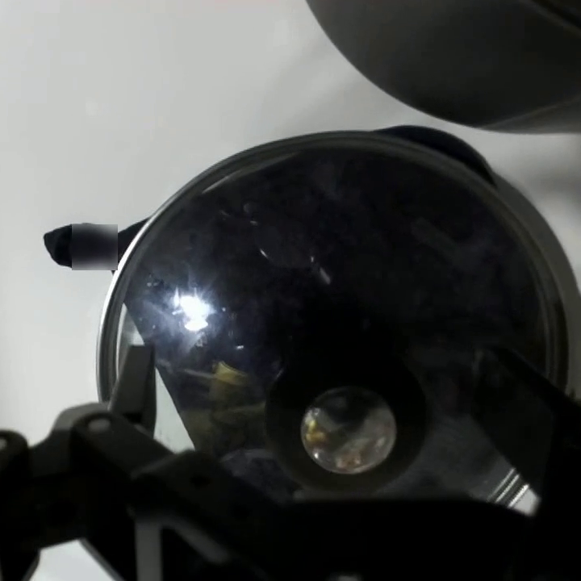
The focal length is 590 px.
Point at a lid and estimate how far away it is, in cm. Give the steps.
Position in the image: (336, 263)
Endpoints: (105, 311), (562, 319)
Size in the image = sqrt((562 - 105)^2 + (319 - 311)^2) = 457 px
Physical size: about 18.4 cm
Depth = focal length * physical size / size in the image = 590 * 18.4 / 457 = 23.8 cm
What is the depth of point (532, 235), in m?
0.231
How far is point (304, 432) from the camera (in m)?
0.196
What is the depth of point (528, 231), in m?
0.231
